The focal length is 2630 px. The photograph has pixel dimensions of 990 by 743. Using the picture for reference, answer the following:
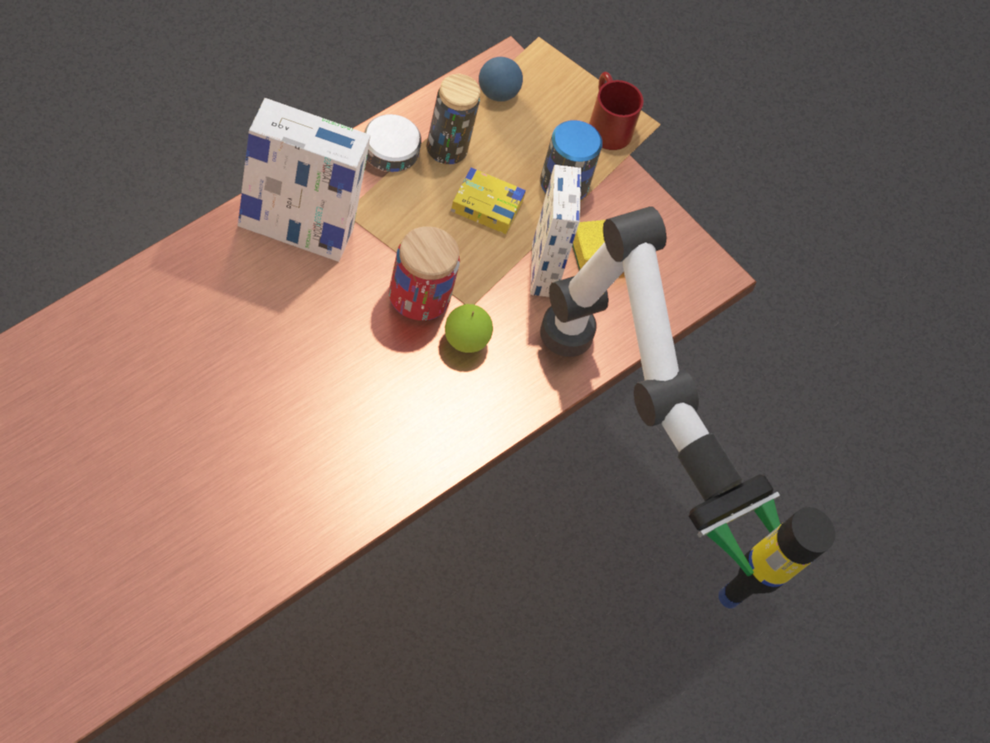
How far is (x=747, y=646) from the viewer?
4.236m

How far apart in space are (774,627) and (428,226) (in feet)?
3.367

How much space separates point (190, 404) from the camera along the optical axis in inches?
140.62

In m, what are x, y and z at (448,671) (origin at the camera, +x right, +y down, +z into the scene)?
(-0.073, 0.471, 4.131)

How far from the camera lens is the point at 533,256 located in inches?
148.42

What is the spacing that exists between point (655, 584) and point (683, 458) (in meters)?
0.960

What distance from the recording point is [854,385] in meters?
4.543

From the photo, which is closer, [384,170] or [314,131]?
[314,131]

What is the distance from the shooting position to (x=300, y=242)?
146.64 inches

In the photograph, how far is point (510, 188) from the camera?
381.5cm

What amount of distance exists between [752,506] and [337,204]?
73.3cm

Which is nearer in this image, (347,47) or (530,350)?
(530,350)

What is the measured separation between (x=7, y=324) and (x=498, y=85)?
0.996 metres

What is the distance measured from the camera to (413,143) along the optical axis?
3821mm

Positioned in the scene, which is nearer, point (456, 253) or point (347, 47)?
point (456, 253)

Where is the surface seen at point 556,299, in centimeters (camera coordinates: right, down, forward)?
(8.5, -10.0, 363.7)

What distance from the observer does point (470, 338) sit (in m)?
3.640
